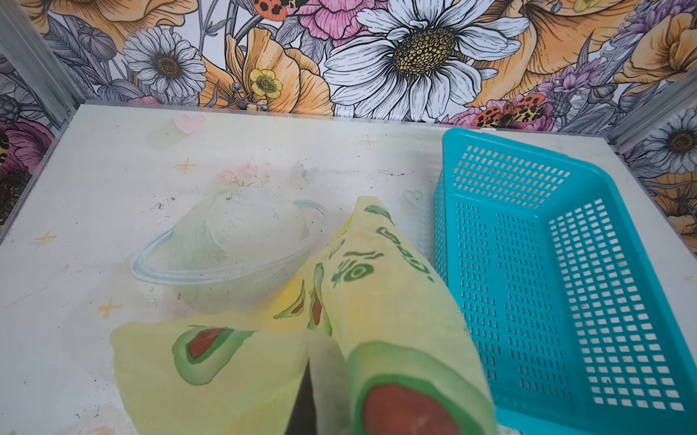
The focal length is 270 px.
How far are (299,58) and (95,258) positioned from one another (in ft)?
1.381

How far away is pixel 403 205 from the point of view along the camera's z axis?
47.4 cm

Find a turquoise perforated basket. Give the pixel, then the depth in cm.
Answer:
(451, 211), 35.0 cm

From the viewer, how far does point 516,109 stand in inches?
24.50

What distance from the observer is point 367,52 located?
18.51 inches

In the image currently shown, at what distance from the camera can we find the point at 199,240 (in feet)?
1.222

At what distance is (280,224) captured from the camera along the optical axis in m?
0.410

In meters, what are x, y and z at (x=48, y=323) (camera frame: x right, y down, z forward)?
(-0.350, 0.116, 0.289)

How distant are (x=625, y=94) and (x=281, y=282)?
80.1 cm

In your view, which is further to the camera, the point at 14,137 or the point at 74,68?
the point at 74,68

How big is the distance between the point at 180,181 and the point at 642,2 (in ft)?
2.574

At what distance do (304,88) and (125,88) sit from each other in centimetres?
33.4

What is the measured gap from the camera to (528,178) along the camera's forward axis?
0.470 meters

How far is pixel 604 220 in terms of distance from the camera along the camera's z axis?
42.5 cm

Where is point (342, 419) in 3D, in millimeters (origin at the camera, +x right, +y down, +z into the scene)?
(-2, 46, 67)

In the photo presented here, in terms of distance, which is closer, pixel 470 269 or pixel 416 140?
pixel 470 269

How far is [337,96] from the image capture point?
536mm

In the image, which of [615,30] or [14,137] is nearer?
[14,137]
